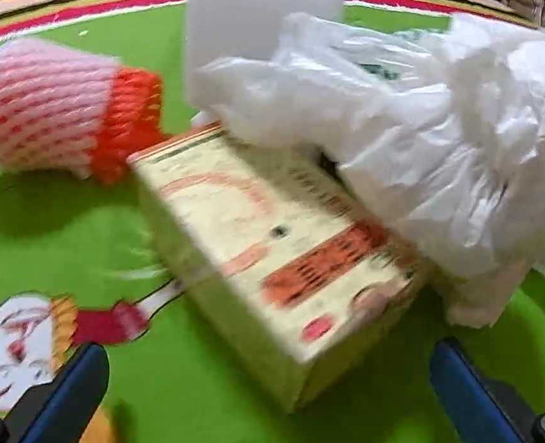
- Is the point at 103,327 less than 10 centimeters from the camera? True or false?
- False.
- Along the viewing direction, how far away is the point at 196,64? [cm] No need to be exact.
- Approximately 13 centimeters.
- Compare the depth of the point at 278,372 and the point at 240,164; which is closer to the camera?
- The point at 278,372.
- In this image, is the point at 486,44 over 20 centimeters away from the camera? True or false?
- False.
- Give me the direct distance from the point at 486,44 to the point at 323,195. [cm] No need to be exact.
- Approximately 7 centimeters.
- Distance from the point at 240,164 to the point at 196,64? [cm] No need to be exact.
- Approximately 4 centimeters.
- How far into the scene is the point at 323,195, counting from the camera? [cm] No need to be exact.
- Approximately 12 centimeters.
